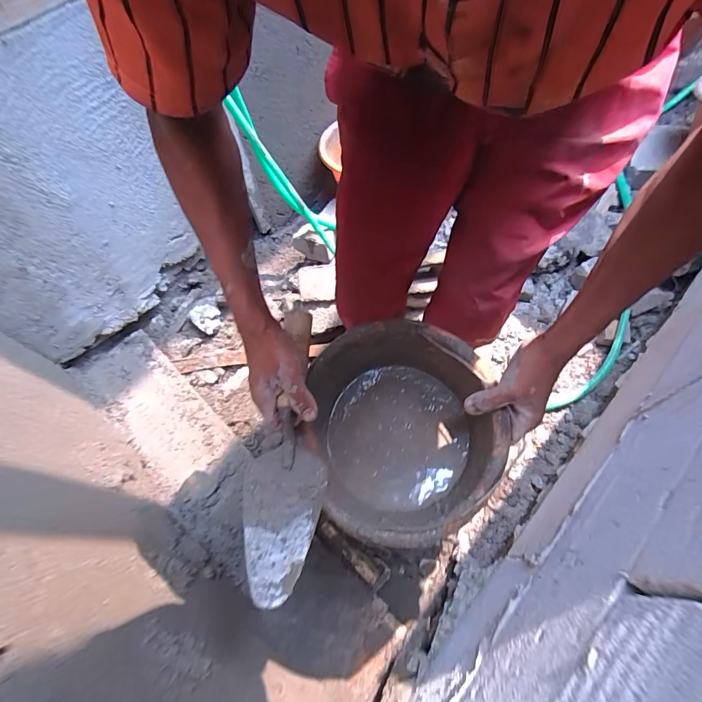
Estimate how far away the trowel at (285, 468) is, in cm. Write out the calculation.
Opposite edges: (311, 319), (252, 601)
True size ~ 32.2 cm
Size in pixels = sqrt((311 - 252)**2 + (601 - 319)**2) = 288 px
Focal length ~ 410 px
Distance from the camera = focal length * true size / size in pixels = 410 * 32.2 / 288 = 45.8 cm
